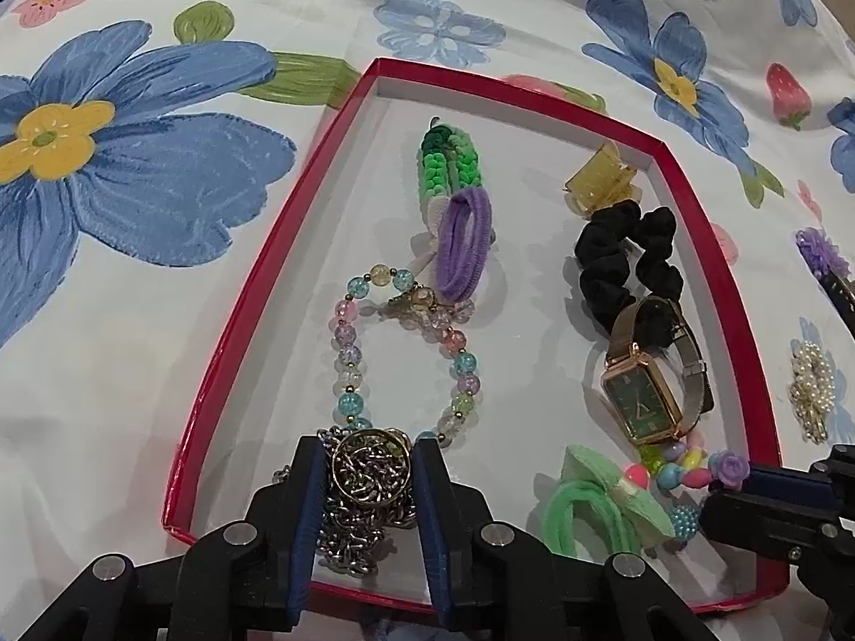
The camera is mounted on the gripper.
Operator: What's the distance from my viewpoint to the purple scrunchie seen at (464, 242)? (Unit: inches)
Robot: 6.6 in
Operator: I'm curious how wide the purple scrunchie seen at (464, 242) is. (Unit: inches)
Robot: 0.8 in
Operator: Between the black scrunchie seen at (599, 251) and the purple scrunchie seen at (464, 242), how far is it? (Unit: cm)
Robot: 6.6 cm
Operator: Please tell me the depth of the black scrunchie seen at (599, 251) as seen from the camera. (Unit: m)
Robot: 0.176 m
